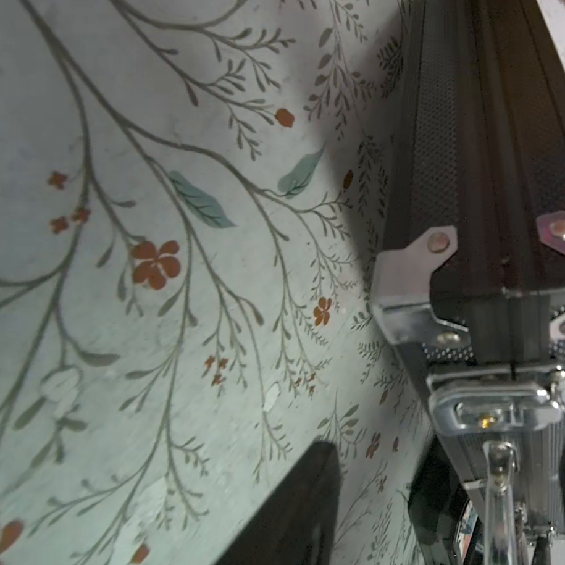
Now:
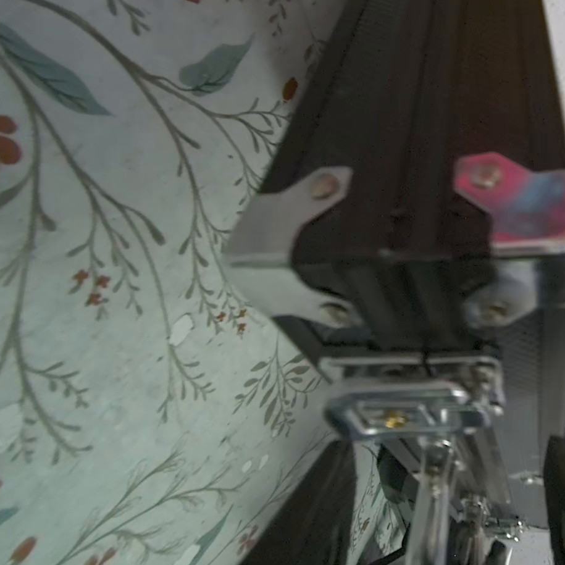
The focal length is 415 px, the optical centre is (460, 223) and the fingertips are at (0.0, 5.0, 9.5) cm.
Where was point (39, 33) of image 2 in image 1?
[196, 173]
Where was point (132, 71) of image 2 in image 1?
[249, 189]
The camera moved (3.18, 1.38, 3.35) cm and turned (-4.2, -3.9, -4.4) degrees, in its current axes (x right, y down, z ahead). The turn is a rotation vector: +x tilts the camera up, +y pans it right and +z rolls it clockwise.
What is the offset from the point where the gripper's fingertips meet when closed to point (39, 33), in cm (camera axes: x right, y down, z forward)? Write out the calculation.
In image 1: (196, 173)
Lens distortion: small
Corrected for the turn = (196, 173) rotated by (4.2, 3.9, 4.4) degrees = (237, 126)
Shift in x = 237 - 39 = 198 px
Pixels from centre = 237 - 460 = -223 px
Depth = (focal length × move right - pixels from centre × move ahead) / shift = (415 × 3.18 - (-223) × 3.35) / 198 = (1319.7 - (-747.05)) / 198 = 2066.75 / 198 = 10.4 cm
Right of the camera ≈ -10.6 cm
Down from the camera ≈ -4.5 cm
From the fingertips = (right, down, depth) - fingertips = (-10.6, -4.5, 10.4) - (0.0, 5.0, 9.5) = (-10.6, -9.5, 0.9) cm
Between the fingers? no
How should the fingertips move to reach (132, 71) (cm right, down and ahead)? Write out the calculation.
In image 1: (249, 189)
Lens distortion: small
Corrected for the turn = (249, 189) rotated by (4.2, 3.9, 4.4) degrees = (286, 145)
Shift in x = 286 - 132 = 154 px
Pixels from centre = 286 - 460 = -174 px
Depth = (focal length × move right - pixels from centre × move ahead) / shift = (415 × 3.18 - (-174) × 3.35) / 154 = (1319.7 - (-582.9)) / 154 = 1902.6 / 154 = 12.4 cm
Right of the camera ≈ -9.8 cm
Down from the camera ≈ -4.2 cm
From the fingertips = (right, down, depth) - fingertips = (-9.8, -4.2, 12.4) - (0.0, 5.0, 9.5) = (-9.8, -9.2, 2.9) cm
Between the fingers? no
